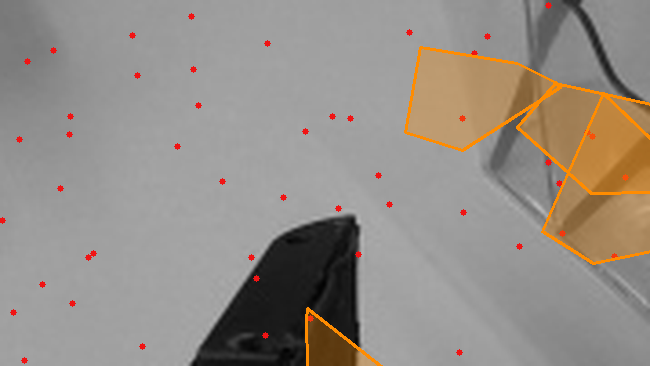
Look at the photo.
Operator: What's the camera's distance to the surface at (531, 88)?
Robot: 20cm
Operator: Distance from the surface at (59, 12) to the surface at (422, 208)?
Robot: 23cm
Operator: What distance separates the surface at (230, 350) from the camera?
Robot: 7cm
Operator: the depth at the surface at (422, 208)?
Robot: 27cm
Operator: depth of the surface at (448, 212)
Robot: 26cm
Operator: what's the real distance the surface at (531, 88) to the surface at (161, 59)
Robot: 21cm
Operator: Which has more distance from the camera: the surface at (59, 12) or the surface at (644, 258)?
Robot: the surface at (59, 12)
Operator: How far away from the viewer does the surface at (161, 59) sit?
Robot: 36cm
